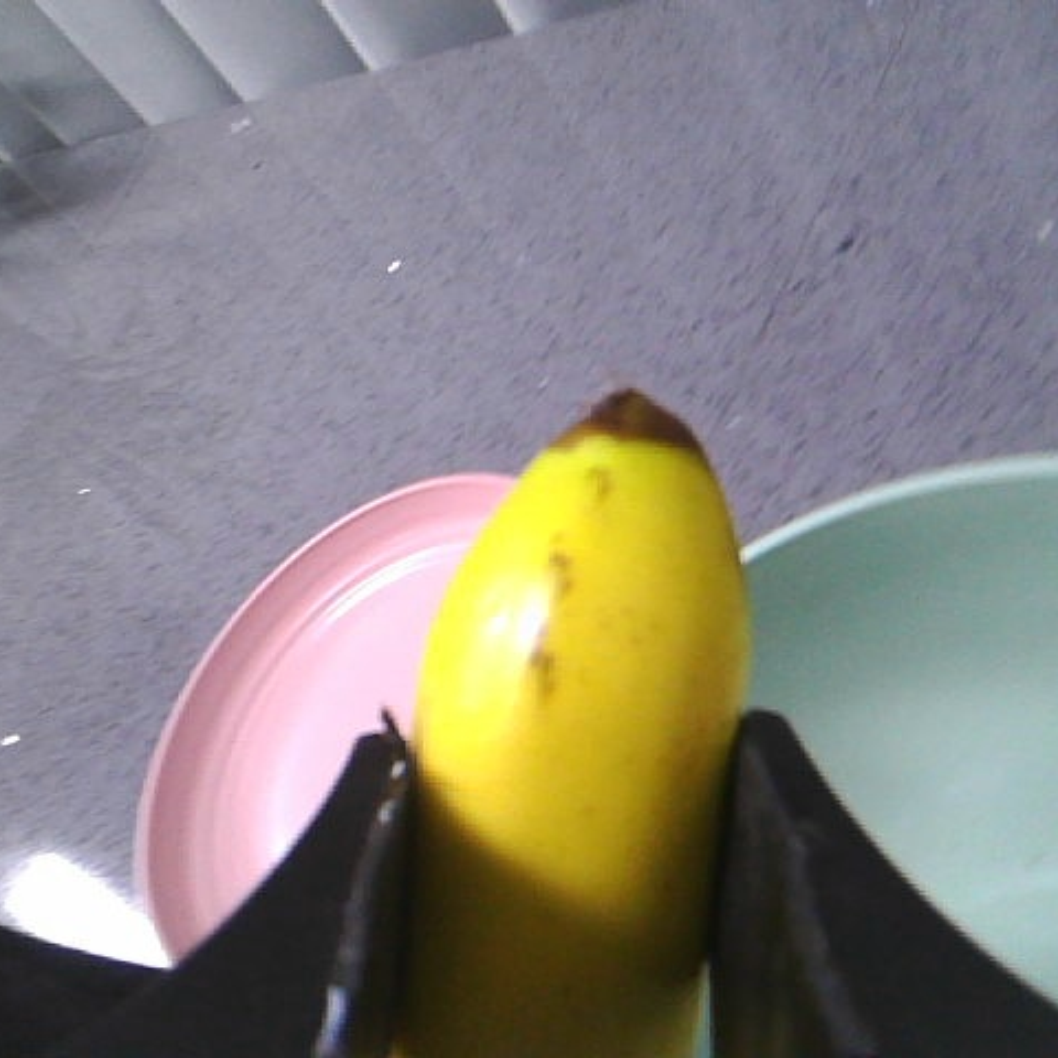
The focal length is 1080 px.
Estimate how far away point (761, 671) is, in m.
0.248
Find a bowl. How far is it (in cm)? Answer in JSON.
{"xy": [986, 638], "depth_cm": 23.5}
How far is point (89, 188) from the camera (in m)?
1.000
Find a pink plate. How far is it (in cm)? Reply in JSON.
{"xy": [316, 655], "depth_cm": 42.9}
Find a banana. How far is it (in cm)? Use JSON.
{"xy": [585, 671], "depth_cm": 9.8}
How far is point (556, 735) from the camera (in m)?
0.096
